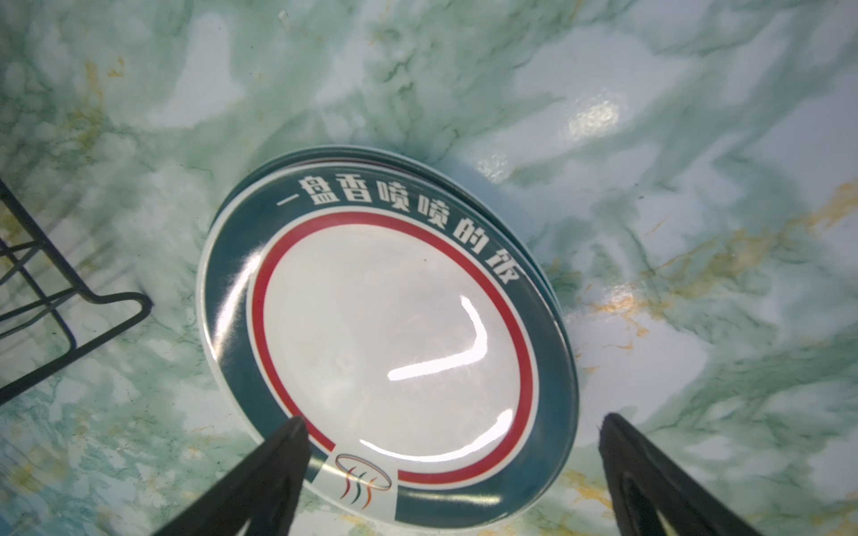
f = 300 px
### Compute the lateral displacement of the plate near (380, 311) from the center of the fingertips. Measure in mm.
Looks like 33 millimeters to the left.

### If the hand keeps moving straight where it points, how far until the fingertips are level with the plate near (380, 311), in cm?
5.5 centimeters along the approach axis.

